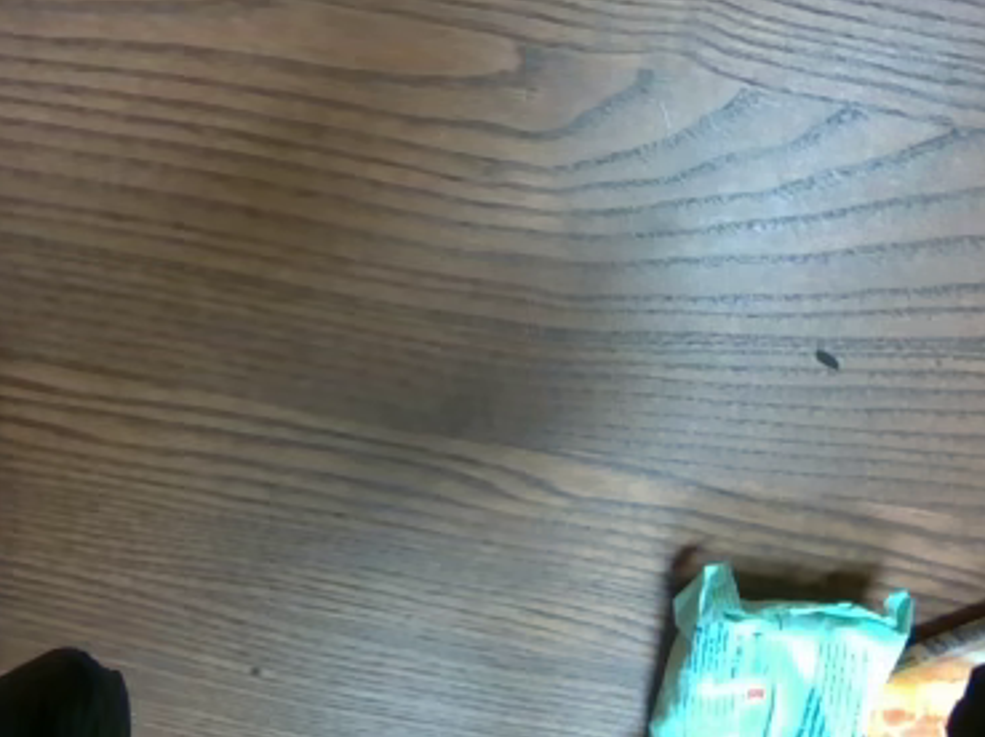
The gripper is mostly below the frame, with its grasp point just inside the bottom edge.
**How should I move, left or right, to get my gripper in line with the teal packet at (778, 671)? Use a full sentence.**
From the hand's current position, the teal packet at (778, 671) is to the right.

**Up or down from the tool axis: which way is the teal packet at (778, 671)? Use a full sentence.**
For pointing at the teal packet at (778, 671), the required vertical shift in gripper coordinates is down.

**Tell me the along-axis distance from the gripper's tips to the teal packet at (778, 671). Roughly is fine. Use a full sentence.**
Ignoring sideways offset, the teal packet at (778, 671) is ahead of the fingertips along the approach axis by 0.13 m.

